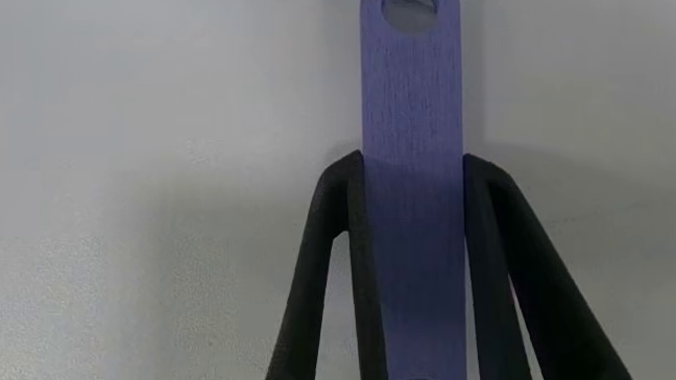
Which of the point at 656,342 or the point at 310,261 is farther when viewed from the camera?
the point at 656,342

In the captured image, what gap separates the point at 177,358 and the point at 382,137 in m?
0.058

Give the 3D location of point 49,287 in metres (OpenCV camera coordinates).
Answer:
(-0.055, 0.019, 0.130)

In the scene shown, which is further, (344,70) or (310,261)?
(344,70)

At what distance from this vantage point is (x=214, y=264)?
12.9 centimetres

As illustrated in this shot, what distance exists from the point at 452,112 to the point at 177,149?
0.172ft

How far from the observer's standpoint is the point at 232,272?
0.421 feet

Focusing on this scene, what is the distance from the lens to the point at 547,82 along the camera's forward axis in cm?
12.5

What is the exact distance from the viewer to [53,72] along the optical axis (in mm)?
131

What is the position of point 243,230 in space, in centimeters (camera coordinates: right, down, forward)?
(-1.8, 0.8, 12.8)

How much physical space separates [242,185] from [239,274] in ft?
0.055

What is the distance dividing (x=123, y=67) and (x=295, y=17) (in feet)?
0.112

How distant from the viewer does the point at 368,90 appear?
114 mm

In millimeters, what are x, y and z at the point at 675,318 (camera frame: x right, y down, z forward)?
(64, 24, 123)

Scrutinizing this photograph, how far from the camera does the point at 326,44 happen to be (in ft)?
0.420

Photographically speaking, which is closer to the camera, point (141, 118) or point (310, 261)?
point (310, 261)

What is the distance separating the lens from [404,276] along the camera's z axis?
0.379 feet

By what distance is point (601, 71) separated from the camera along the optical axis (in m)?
0.125

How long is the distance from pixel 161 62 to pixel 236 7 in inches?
0.69

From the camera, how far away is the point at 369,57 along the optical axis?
0.373 feet

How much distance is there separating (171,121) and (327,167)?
0.031 meters
